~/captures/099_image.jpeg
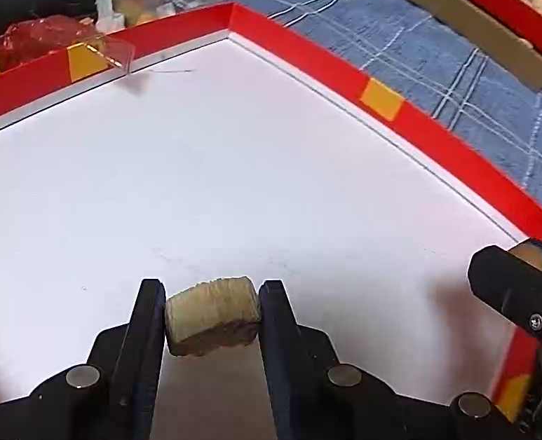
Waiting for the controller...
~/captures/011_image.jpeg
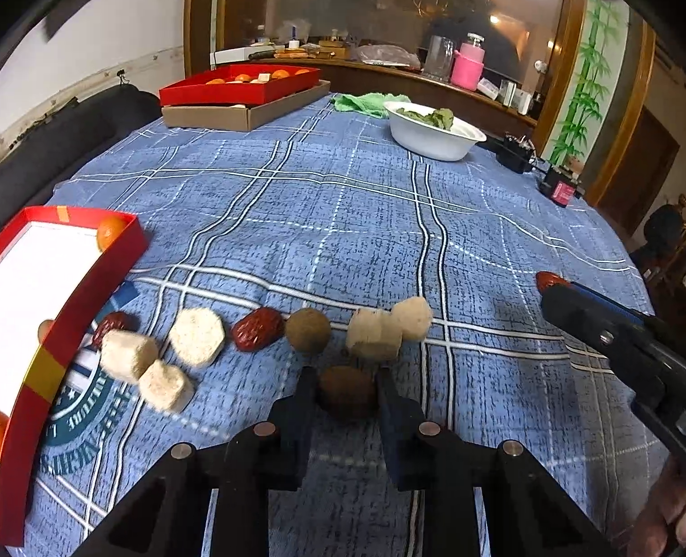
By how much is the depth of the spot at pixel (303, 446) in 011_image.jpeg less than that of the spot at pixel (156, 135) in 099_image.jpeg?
13.5 cm

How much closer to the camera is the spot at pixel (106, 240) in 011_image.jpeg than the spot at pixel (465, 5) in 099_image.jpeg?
26.4 cm

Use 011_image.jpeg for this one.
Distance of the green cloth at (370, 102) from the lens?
45.0 cm

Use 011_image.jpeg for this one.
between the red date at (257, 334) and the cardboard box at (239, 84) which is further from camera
The cardboard box

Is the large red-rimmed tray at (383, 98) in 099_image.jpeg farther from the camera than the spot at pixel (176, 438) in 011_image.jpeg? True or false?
True

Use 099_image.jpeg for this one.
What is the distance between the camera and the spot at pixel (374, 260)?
19.6 cm

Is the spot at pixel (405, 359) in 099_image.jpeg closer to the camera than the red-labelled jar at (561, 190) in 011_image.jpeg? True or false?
True

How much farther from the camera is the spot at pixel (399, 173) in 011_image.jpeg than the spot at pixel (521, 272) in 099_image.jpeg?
16.1 cm

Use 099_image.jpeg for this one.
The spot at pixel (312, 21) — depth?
34.7 cm

